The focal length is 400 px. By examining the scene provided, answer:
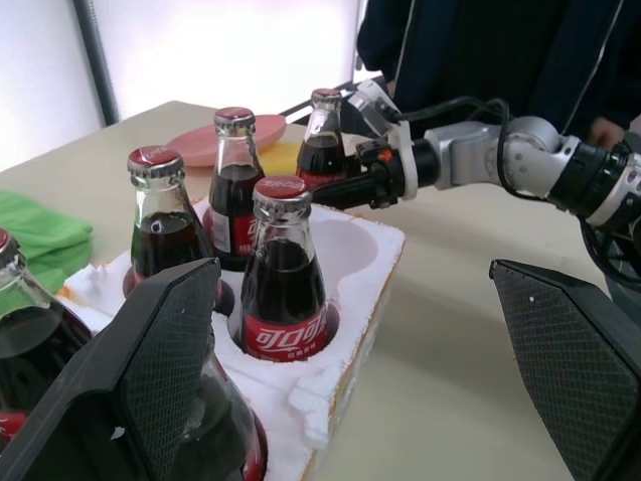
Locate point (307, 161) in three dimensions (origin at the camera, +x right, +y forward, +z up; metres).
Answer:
(-0.012, 0.367, 0.073)

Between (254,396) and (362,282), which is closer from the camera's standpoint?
(254,396)

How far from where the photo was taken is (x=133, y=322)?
0.066 metres

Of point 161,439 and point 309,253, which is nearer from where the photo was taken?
point 161,439

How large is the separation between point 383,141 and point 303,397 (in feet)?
0.848

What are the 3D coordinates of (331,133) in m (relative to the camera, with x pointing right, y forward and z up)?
(0.010, 0.361, 0.097)

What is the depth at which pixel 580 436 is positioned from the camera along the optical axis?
0.068 m

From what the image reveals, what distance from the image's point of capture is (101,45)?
90.4cm

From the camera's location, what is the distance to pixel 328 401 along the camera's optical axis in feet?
0.616

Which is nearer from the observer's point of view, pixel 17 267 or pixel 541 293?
pixel 541 293

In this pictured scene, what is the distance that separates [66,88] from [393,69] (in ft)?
2.385

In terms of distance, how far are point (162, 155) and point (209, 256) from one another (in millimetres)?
70

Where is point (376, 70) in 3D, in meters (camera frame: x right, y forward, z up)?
(0.129, 0.913, 0.391)

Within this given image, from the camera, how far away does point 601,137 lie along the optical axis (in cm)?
82.6

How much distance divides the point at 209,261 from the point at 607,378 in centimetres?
8.2

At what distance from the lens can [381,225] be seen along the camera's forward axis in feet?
1.025

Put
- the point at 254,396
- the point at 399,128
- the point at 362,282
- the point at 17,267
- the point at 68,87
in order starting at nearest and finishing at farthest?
the point at 17,267, the point at 254,396, the point at 362,282, the point at 399,128, the point at 68,87

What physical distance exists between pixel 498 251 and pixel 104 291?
1.336 feet

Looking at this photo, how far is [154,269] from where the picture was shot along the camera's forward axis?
23.0 cm

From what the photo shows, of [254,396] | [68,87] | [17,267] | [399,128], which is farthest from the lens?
[68,87]

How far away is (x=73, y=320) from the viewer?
17.8 cm

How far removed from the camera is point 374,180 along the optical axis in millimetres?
356

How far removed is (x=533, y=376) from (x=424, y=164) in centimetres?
29.5
